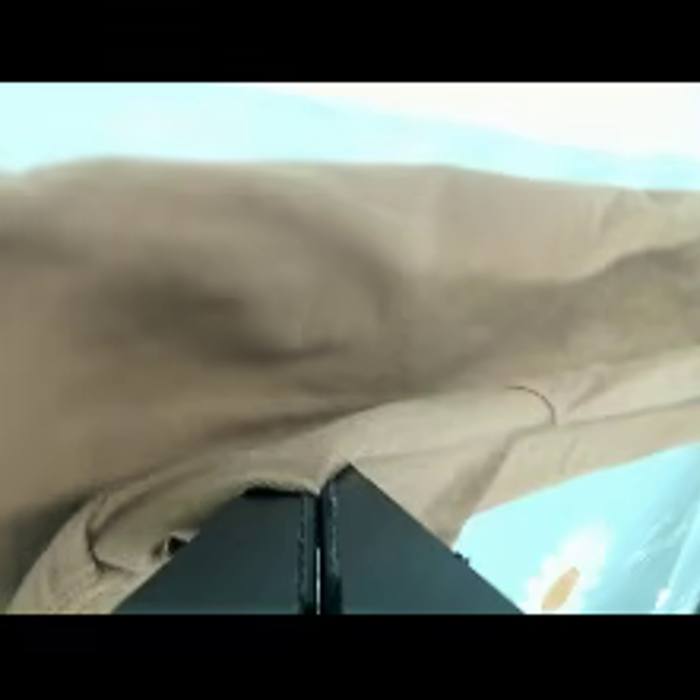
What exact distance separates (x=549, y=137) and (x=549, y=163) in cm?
1.1

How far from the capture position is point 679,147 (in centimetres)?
38.0

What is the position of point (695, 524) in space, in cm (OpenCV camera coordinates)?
(29.3, 14.8, 65.3)

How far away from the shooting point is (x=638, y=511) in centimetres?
56.3

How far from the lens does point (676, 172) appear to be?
389mm

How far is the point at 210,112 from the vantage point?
21.7 centimetres

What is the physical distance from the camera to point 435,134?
0.901 feet

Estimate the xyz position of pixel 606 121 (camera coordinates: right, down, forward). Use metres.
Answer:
(0.111, -0.099, 0.335)

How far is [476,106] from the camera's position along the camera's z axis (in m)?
0.282

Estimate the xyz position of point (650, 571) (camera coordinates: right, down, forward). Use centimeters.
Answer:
(24.9, 18.4, 63.5)

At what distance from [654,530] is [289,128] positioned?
49.2 centimetres

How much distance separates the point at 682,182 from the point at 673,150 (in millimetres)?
24

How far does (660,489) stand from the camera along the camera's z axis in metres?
0.571

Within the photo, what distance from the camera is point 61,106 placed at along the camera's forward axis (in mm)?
191

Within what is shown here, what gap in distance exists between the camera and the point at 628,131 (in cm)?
34.8

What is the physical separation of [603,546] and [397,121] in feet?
1.307
